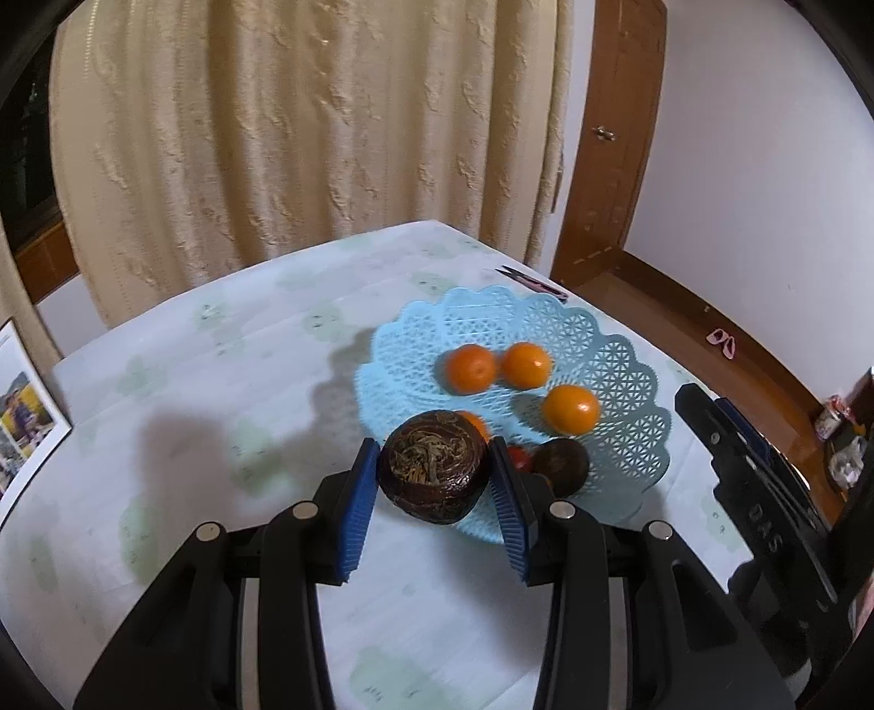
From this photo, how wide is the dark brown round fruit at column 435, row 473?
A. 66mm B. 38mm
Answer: B
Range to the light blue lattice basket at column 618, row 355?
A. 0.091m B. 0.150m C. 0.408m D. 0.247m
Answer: D
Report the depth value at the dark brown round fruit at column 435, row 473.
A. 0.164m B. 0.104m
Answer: B
